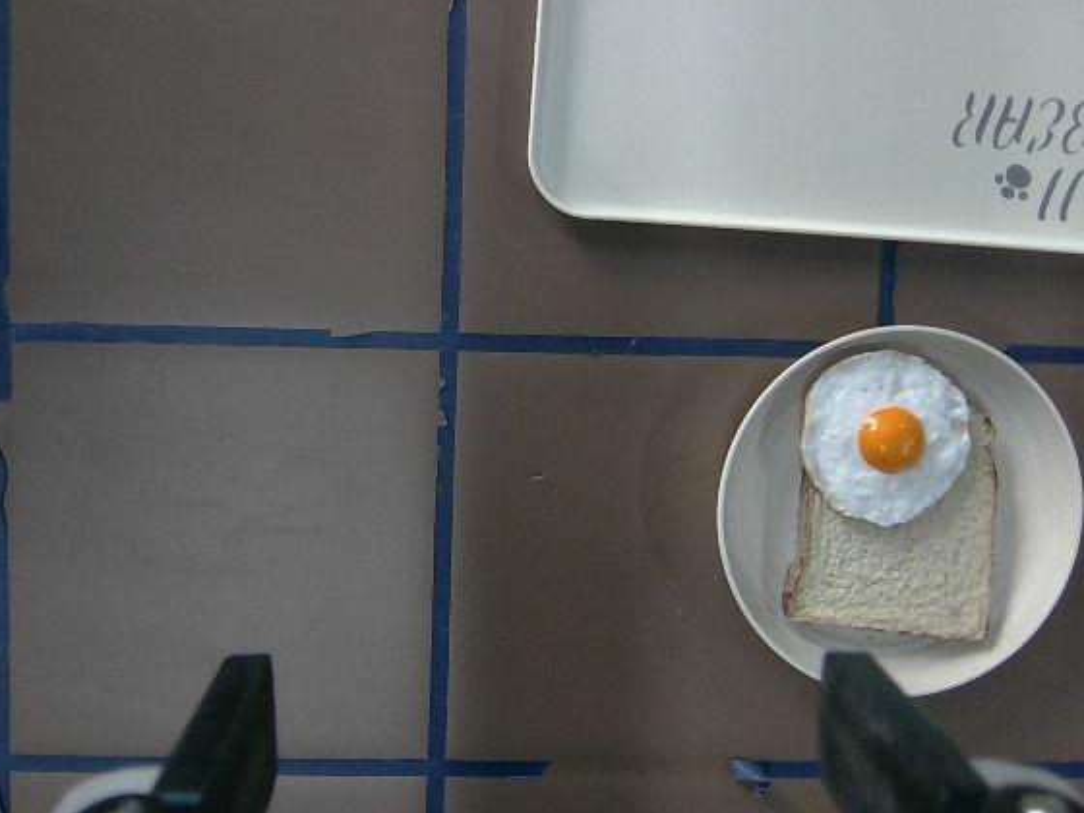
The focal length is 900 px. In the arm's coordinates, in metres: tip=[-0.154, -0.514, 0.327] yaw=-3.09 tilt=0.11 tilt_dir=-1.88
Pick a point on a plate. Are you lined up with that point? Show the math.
Plate: pixel (1034, 453)
Going straight down, the gripper lands at: (474, 456)
Error right in the picture ≈ 0.299 m
Error up in the picture ≈ -0.002 m
Picture right, in the arm's axes = (cos(yaw), sin(yaw)) = (cos(-3.09), sin(-3.09)) = (-0.999, -0.052)
Picture up, in the arm's axes = (-sin(yaw), cos(yaw)) = (0.052, -0.999)
Move = error right * picture right + error up * picture up = 0.299 * (-0.999, -0.052) + (-0.002) * (0.052, -0.999) = (-0.299, -0.014) m
New position = tip + move = (-0.154, -0.514) + (-0.299, -0.014) = (-0.453, -0.528) m
Distance to move = sqrt((-0.299)^2 + (-0.014)^2) = 0.299 m
Lined up (within 0.02 m)? 0.299 >= 0.02, so no
